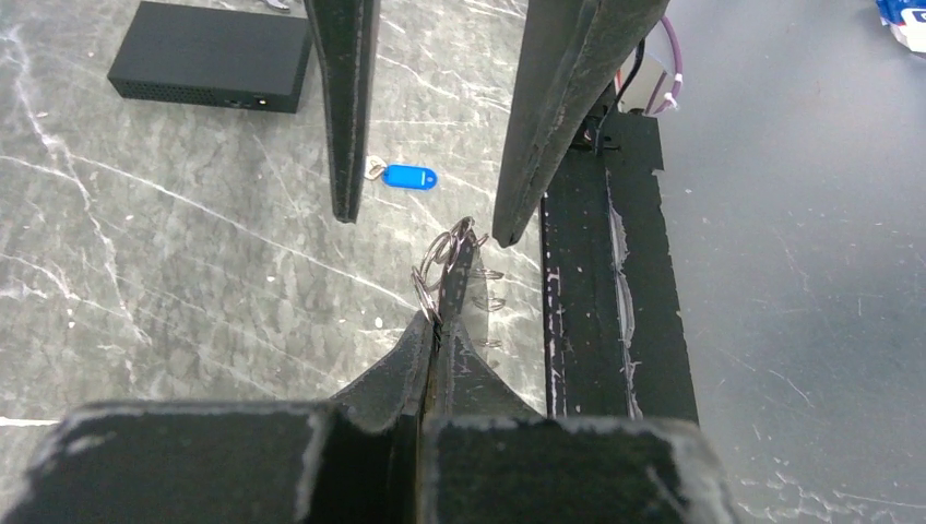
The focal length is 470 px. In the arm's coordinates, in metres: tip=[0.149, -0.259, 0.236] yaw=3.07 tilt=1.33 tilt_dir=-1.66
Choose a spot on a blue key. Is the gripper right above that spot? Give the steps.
Blue key: at (410, 177)
Spot straight below the gripper: (427, 416)
Gap right in the picture ~ -0.025 m
Gap up in the picture ~ 0.207 m
Picture right, in the arm's axes = (cos(yaw), sin(yaw)) = (cos(3.07), sin(3.07)) = (-0.997, 0.072)
Picture up, in the arm's axes = (-sin(yaw), cos(yaw)) = (-0.072, -0.997)
Move = gap right * picture right + gap up * picture up = -0.025 * (-0.997, 0.072) + 0.207 * (-0.072, -0.997) = (0.010, -0.208) m
Target = tip + move = (0.149, -0.259) + (0.010, -0.208) = (0.159, -0.467) m
Distance to move = sqrt(0.010**2 + (-0.208)**2) = 0.208 m
Lined up (within 0.02 m)? 0.208 >= 0.02, so no
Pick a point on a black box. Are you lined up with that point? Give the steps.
Black box: at (206, 57)
Spot straight below the gripper: (427, 416)
Gap right in the picture ~ -0.216 m
Gap up in the picture ~ 0.306 m
Picture right, in the arm's axes = (cos(yaw), sin(yaw)) = (cos(3.07), sin(3.07)) = (-0.997, 0.072)
Picture up, in the arm's axes = (-sin(yaw), cos(yaw)) = (-0.072, -0.997)
Move = gap right * picture right + gap up * picture up = -0.216 * (-0.997, 0.072) + 0.306 * (-0.072, -0.997) = (0.193, -0.321) m
Target = tip + move = (0.149, -0.259) + (0.193, -0.321) = (0.342, -0.580) m
Distance to move = sqrt(0.193**2 + (-0.321)**2) = 0.375 m
Lined up (within 0.02 m)? 0.375 >= 0.02, so no
